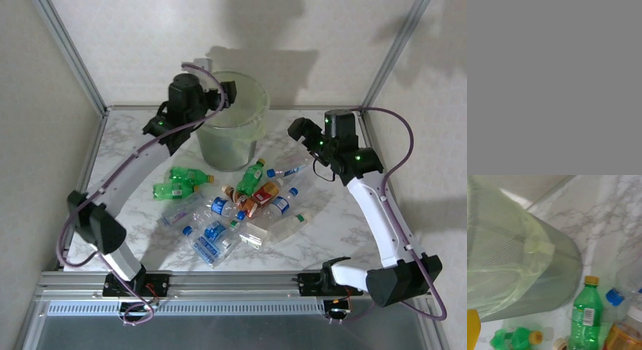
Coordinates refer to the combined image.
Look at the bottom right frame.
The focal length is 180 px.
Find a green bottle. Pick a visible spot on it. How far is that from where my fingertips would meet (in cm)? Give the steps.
Where the fingertips would meet: pixel (566, 319), depth ≈ 9.3 cm
Green bottle: pixel (586, 318), depth ≈ 33.5 cm
Ahead = object depth - fingertip depth = 33.5 - 9.3 = 24.2 cm
Right of the fingertips ≈ 3.8 cm
Down from the fingertips ≈ 9.0 cm
Distance = √(ahead² + right² + down²) = √(24.2² + 3.8² + 9.0²) = 26.1 cm
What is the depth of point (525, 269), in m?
0.267
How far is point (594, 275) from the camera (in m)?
0.408
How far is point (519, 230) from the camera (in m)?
0.271
